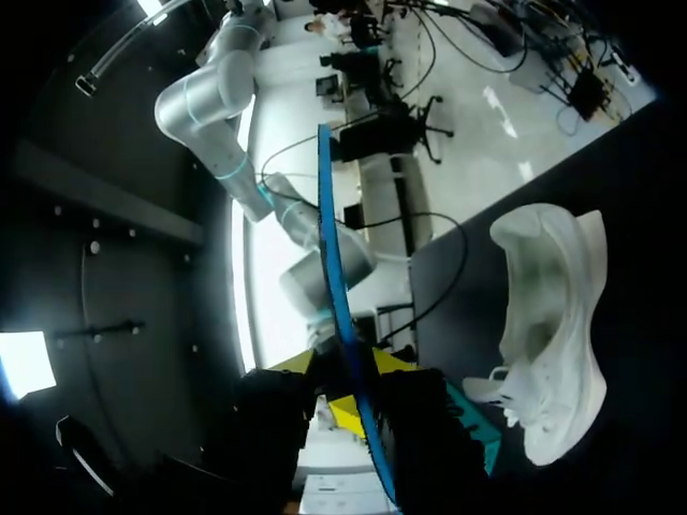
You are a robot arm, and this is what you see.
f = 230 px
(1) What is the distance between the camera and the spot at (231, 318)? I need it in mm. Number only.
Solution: 2928
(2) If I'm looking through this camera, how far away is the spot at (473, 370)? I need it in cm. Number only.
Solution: 37.9
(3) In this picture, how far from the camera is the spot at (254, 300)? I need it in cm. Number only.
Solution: 318.2
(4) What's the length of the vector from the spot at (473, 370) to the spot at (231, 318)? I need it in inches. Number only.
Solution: 127.2
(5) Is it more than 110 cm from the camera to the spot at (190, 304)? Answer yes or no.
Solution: yes
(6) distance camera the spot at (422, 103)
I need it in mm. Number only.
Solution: 1874
